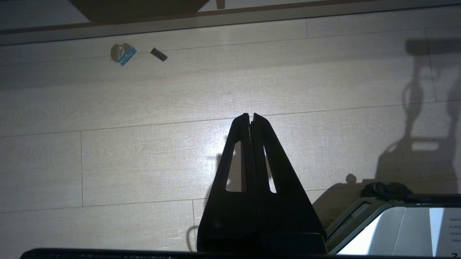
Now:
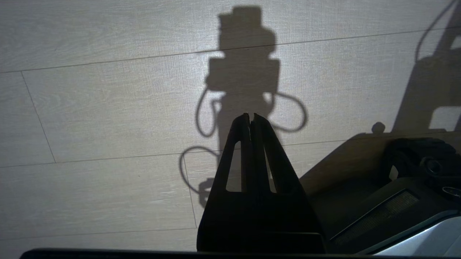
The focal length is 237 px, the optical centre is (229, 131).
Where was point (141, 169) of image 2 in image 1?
[155, 213]
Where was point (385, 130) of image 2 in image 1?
[357, 181]
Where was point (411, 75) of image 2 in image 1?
[365, 137]
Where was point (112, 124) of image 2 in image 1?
[138, 173]
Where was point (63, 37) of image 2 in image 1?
[117, 109]
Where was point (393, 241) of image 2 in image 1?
[356, 234]
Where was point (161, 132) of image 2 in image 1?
[176, 180]
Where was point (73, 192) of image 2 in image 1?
[90, 236]
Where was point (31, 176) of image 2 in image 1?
[57, 219]
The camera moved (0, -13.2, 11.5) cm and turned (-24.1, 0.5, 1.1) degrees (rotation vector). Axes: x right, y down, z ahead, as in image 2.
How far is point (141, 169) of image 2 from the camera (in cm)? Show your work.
Same point in image 1: (155, 213)
Lens distortion: small
Corrected for the turn = (155, 213) rotated by (24.1, -0.5, -1.1) degrees = (157, 112)
Parallax in y = 112 − 169 = -57 px
Pixels from centre = 112 − 131 = -19 px
Depth = (focal length × move down − pixels from centre × move ahead) / parallax = (237 × (-13.2) − (-19) × 11.5) / (-57) = (-3128.4 − (-218.5)) / (-57) = -2909.9 / (-57) = 51.1 cm
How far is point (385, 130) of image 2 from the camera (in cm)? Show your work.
Same point in image 1: (357, 181)
Lens distortion: small
Corrected for the turn = (357, 181) rotated by (24.1, -0.5, -1.1) degrees = (355, 77)
Parallax in y = 77 − 130 = -53 px
Pixels from centre = 77 − 131 = -54 px
Depth = (focal length × move down − pixels from centre × move ahead) / parallax = (237 × (-13.2) − (-54) × 11.5) / (-53) = (-3128.4 − (-621)) / (-53) = -2507.4 / (-53) = 47.3 cm
